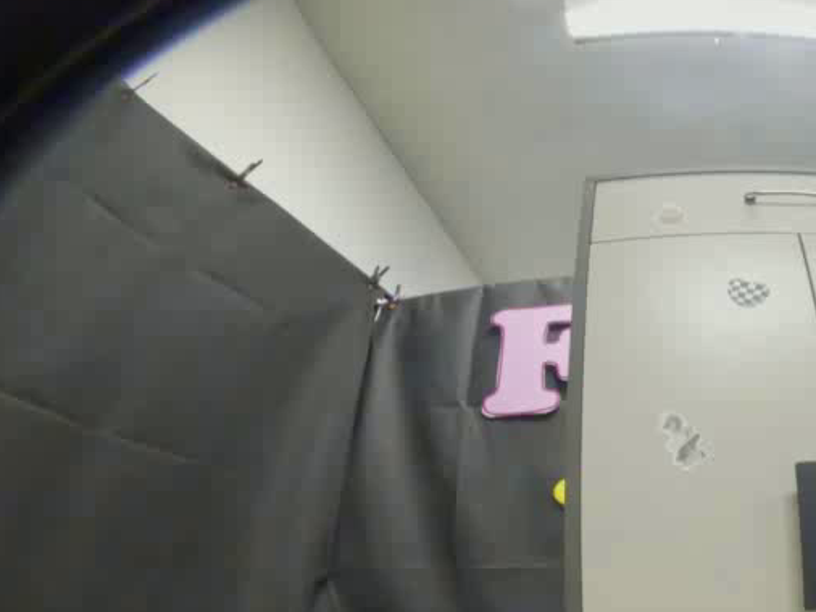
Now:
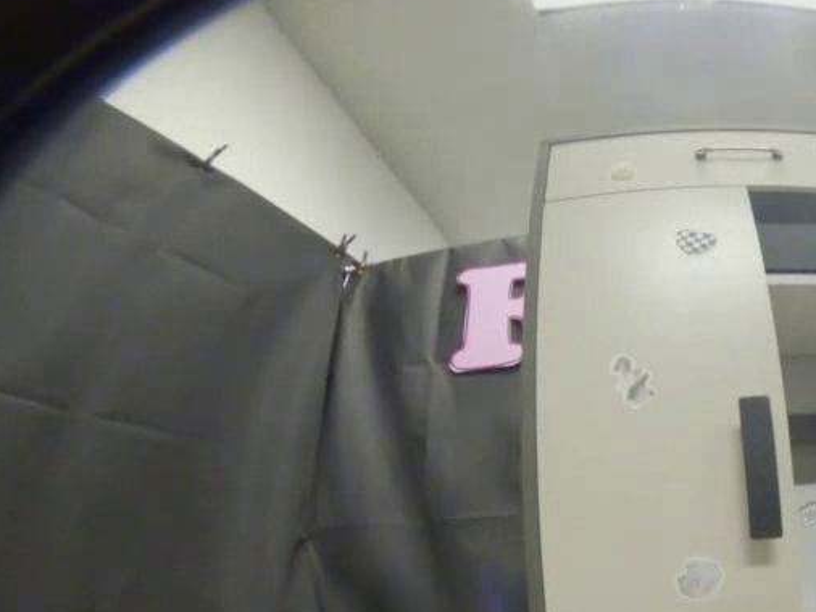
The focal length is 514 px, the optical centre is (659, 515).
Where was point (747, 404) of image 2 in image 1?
[804, 469]
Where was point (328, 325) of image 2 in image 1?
[358, 358]
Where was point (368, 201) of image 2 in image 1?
[402, 234]
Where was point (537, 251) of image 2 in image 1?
[583, 295]
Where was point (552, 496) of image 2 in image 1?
[596, 558]
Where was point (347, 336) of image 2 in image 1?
[377, 371]
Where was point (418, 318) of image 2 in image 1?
[450, 358]
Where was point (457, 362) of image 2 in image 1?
[489, 406]
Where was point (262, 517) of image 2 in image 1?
[283, 553]
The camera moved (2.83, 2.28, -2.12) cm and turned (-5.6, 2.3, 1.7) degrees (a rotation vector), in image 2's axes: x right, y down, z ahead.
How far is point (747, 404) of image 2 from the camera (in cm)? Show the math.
Same point in image 1: (804, 469)
Lens distortion: too large to triangulate
Depth by eye ≈ 47.7 cm
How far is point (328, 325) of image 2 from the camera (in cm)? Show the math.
Same point in image 1: (358, 358)
Lens distortion: too large to triangulate
Depth by eye ≈ 105.5 cm
